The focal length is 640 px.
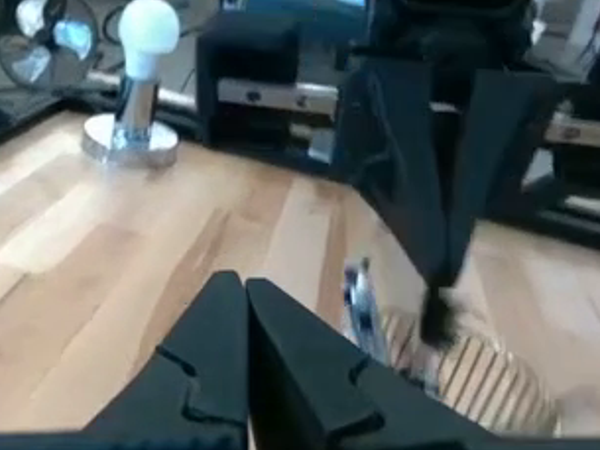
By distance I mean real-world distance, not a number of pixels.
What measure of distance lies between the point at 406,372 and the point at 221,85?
0.14 meters

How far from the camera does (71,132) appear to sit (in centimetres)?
63.1

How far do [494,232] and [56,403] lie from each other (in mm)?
483

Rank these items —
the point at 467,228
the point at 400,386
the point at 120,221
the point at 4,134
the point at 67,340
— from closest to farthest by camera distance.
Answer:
the point at 400,386 < the point at 467,228 < the point at 67,340 < the point at 120,221 < the point at 4,134

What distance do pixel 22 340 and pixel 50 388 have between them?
40 mm

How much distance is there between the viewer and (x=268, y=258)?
50.2 cm

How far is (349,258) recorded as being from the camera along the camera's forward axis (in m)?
0.54

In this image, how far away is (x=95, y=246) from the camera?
1.471 feet

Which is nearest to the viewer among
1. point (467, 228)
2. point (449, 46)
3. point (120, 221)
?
point (467, 228)

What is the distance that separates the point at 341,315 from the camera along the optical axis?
0.46 metres

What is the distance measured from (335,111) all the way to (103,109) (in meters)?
0.50

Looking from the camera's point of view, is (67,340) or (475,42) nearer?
(475,42)

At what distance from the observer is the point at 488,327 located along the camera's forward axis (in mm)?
495

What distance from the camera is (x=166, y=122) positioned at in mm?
693

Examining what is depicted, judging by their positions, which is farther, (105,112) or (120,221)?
(105,112)

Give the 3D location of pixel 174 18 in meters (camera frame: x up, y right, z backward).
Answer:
(0.194, -0.118, -0.579)

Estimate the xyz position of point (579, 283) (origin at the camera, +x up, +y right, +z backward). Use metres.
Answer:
(-0.050, 0.239, -0.606)

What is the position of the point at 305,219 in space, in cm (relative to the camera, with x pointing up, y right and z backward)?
(0.6, 0.3, -58.4)

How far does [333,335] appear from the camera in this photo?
85 mm

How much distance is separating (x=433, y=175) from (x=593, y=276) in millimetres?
473

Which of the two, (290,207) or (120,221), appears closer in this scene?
(120,221)

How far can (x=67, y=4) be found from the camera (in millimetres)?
3157

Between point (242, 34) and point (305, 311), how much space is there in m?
0.16
